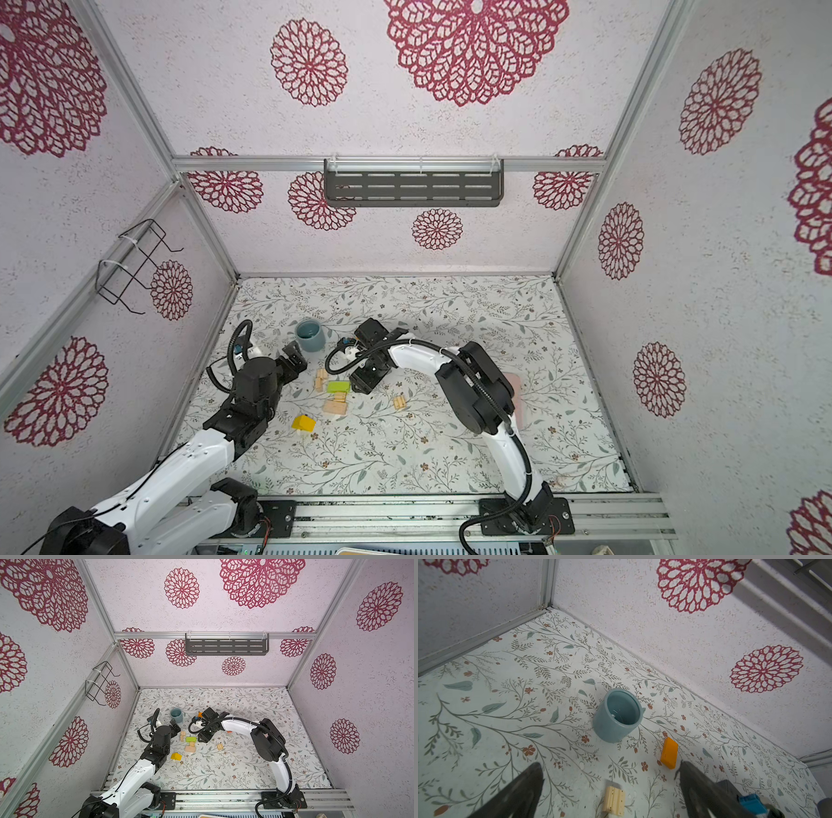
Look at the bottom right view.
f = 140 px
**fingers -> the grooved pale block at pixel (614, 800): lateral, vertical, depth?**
It's 0.4 centimetres right, 15.2 centimetres down and 6.2 centimetres forward.

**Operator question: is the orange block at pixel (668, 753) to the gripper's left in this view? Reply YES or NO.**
NO

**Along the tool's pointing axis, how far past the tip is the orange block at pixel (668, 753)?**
Approximately 15.6 centimetres.

